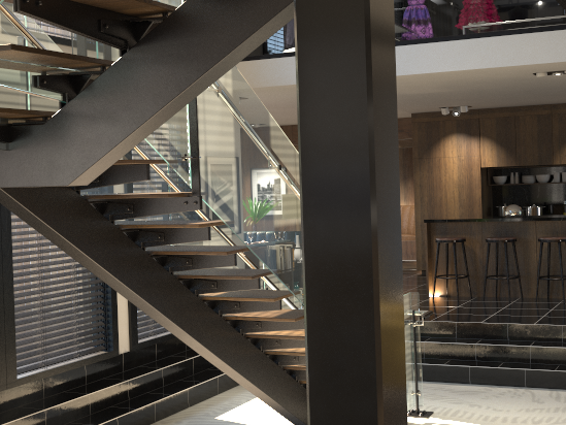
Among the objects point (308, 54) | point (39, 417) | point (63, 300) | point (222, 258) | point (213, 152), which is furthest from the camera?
point (63, 300)

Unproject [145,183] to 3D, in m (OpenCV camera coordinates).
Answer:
(-0.96, -0.21, 6.42)

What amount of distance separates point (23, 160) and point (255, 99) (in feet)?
7.34

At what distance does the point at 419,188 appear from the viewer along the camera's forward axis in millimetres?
15278

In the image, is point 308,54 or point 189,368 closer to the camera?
point 308,54

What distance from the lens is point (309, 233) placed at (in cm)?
201

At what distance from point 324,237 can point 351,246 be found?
7 centimetres

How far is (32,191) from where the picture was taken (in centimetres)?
455

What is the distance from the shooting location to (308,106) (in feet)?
6.57

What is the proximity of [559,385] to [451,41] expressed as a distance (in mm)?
3668

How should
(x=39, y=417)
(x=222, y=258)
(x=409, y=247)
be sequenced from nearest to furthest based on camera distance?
(x=222, y=258), (x=39, y=417), (x=409, y=247)

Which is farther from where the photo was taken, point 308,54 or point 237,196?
point 237,196

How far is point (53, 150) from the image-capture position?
3.52m

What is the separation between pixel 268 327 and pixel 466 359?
3.93 meters

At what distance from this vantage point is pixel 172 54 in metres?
3.27

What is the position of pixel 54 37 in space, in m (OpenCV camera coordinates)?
(-1.98, -1.52, 7.95)

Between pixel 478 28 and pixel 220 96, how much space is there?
24104 millimetres

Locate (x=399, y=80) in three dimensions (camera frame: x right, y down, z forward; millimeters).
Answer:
(1326, -1496, 10340)

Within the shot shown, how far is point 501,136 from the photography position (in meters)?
14.6

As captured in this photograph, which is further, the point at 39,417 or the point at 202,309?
the point at 39,417

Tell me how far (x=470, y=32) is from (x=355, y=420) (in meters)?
27.8

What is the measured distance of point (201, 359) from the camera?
9.59 metres

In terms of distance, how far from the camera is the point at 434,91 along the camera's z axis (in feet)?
38.2
